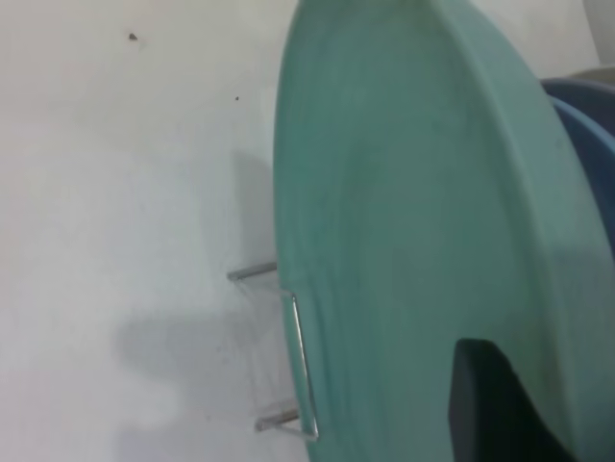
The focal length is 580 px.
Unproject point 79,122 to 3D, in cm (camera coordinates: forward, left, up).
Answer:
(33.4, 12.6, 6.4)

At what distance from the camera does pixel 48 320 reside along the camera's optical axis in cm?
31.4

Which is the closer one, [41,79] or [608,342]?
[608,342]

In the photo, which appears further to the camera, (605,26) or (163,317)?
(605,26)

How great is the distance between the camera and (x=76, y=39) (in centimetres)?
34.0

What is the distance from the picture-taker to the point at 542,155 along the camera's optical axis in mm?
110

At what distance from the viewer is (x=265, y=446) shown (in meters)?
0.340

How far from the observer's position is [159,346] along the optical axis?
12.98 inches

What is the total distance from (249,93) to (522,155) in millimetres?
279

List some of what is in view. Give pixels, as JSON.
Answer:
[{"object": "green plate", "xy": [414, 222]}]

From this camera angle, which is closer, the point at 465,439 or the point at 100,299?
the point at 465,439

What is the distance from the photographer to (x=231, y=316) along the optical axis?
34.5cm

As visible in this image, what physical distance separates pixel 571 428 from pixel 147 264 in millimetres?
268

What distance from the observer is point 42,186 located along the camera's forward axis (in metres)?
0.323

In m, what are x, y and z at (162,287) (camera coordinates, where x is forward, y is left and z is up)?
(0.335, 0.080, -0.029)

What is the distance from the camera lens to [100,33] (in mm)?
345

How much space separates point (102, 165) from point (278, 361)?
0.501 feet

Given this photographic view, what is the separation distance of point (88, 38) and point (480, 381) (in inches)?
12.46
